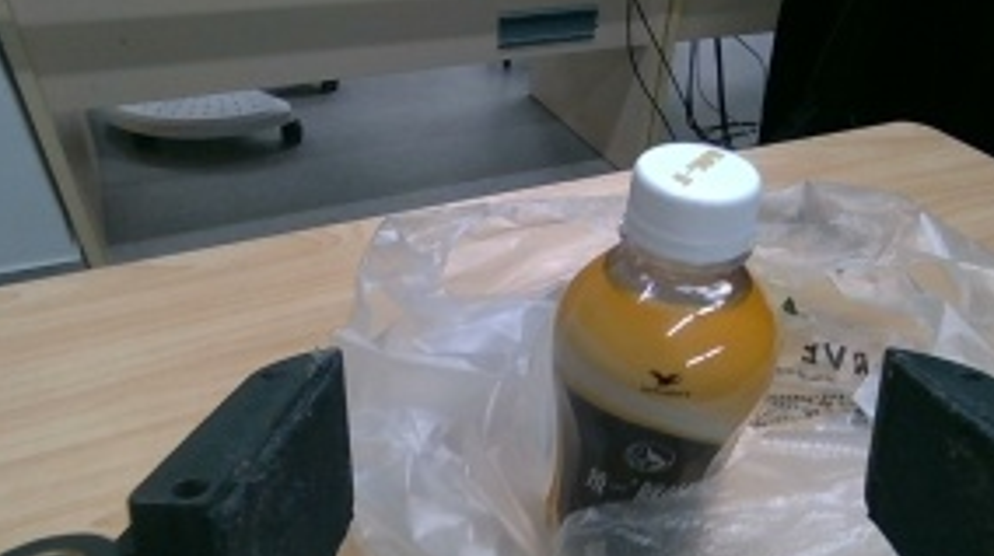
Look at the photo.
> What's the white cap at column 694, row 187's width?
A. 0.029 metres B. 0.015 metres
A.
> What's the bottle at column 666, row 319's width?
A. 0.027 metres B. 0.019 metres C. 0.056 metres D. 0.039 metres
C.
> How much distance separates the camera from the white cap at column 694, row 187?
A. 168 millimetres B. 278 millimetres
A.
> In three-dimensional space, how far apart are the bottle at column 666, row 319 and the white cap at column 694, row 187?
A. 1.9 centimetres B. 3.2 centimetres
B.
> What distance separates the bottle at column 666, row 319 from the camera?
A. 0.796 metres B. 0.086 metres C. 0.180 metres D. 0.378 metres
C.
